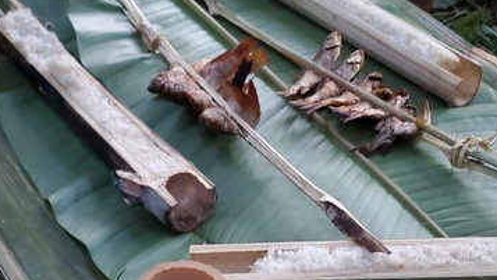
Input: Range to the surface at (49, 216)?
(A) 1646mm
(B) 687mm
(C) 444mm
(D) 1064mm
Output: D
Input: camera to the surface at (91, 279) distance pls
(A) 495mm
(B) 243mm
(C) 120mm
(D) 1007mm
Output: D
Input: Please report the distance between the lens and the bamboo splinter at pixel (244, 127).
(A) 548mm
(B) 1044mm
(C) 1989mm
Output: B
